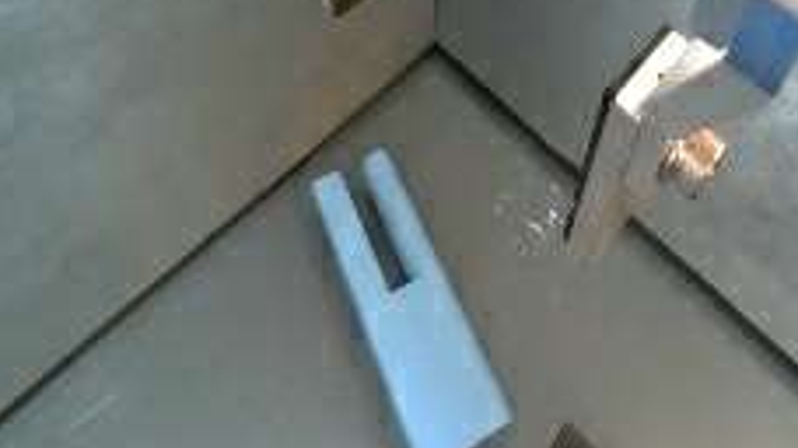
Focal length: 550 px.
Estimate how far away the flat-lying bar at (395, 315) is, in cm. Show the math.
Physical span ~ 5.1 cm
Edge pixels: (360, 330), (451, 294)
Apparent span = sqrt((451 - 360)**2 + (330 - 294)**2) = 98 px
Distance = focal length * physical span / apparent span = 550 * 5.1 / 98 = 28.6 cm
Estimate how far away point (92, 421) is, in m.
0.285
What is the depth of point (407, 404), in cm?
27.1
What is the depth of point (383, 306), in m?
0.296
